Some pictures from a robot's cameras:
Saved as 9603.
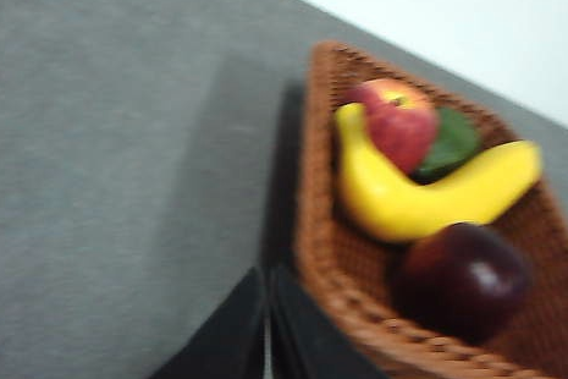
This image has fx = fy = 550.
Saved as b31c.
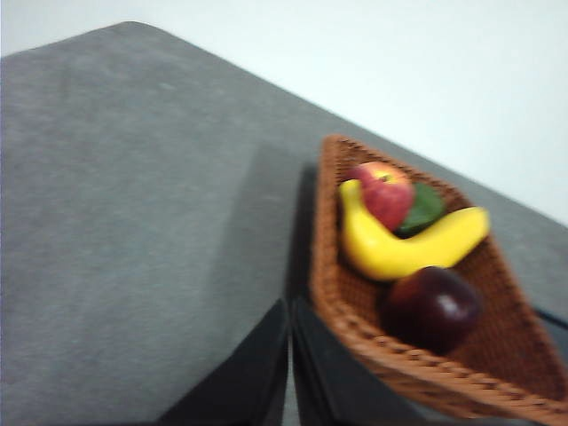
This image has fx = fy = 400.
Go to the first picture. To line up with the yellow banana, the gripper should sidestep right.
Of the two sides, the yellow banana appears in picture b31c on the right.
